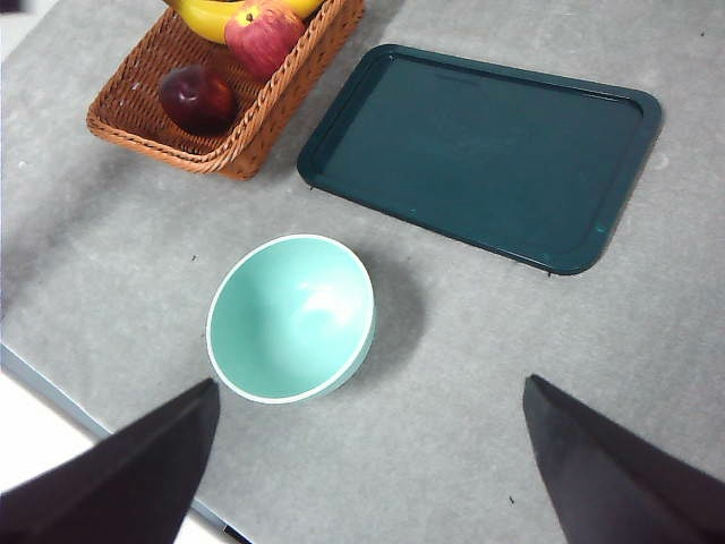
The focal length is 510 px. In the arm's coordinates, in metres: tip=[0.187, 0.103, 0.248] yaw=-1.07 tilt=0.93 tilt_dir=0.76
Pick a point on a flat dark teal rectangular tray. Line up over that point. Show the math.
Flat dark teal rectangular tray: at (482, 154)
Going straight down, the gripper lands at: (489, 496)
Offset right in the picture ≈ 0.023 m
Offset up in the picture ≈ 0.252 m
Picture right, in the arm's axes = (cos(yaw), sin(yaw)) = (cos(-1.07), sin(-1.07)) = (0.480, -0.877)
Picture up, in the arm's axes = (-sin(yaw), cos(yaw)) = (0.877, 0.480)
Move = offset right × picture right + offset up × picture up = 0.023 × (0.480, -0.877) + 0.252 × (0.877, 0.480) = (0.232, 0.101) m
Goal = tip + move = (0.187, 0.103) + (0.232, 0.101) = (0.419, 0.204) m
Length of the move = √(0.232² + 0.101²) = 0.253 m
Lined up before the move (within 0.02 m)? 0.253 ≥ 0.02, so no
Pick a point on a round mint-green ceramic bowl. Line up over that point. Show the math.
Round mint-green ceramic bowl: at (291, 320)
Going straight down, the gripper lands at: (489, 496)
Offset right in the picture ≈ -0.134 m
Offset up in the picture ≈ 0.126 m
Picture right, in the arm's axes = (cos(yaw), sin(yaw)) = (cos(-1.07), sin(-1.07)) = (0.480, -0.877)
Picture up, in the arm's axes = (-sin(yaw), cos(yaw)) = (0.877, 0.480)
Move = offset right × picture right + offset up × picture up = -0.134 × (0.480, -0.877) + 0.126 × (0.877, 0.480) = (0.046, 0.178) m
Goal = tip + move = (0.187, 0.103) + (0.046, 0.178) = (0.233, 0.281) m
Length of the move = √(0.046² + 0.178²) = 0.184 m
Lined up before the move (within 0.02 m)? 0.184 ≥ 0.02, so no
